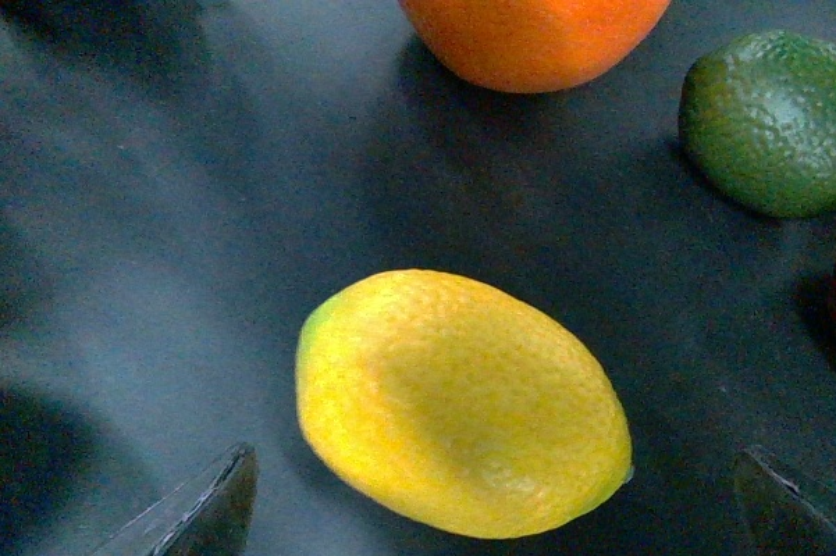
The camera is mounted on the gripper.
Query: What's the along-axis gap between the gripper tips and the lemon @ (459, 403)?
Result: 1.5 cm.
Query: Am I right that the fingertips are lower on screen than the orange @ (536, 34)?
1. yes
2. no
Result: 1
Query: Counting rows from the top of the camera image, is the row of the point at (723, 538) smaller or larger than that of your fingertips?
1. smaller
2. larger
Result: 2
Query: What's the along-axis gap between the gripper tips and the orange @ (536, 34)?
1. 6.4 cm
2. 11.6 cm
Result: 2
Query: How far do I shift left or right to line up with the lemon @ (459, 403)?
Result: Left: 0.5 cm.
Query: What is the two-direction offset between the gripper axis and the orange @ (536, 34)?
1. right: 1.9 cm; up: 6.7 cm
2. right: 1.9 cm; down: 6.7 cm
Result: 1
